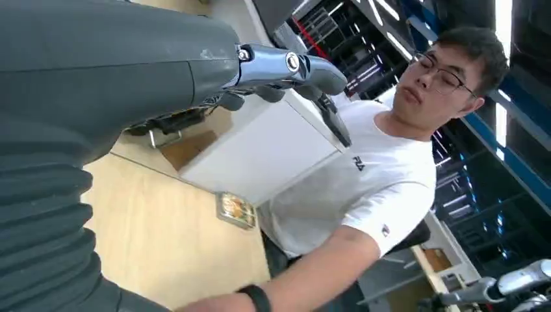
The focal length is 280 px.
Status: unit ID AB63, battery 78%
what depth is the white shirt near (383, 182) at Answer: Approximately 0.609 metres.
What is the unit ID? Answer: AB63
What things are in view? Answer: A robotic arm and hand, a person in glasses, a wooden table, a small colorful package, a white panel and ceiling lights.
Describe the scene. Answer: A person in glasses and a white T-shirt is beside a light wooden table in an indoor space with bright ceiling lights. A dark robotic arm with a mechanical hand reaches across the view, and a small colorful package lies on the table. The picture is tilted.
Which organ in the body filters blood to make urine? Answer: The kidney
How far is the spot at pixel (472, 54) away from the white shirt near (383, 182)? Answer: Approximately 0.295 metres.
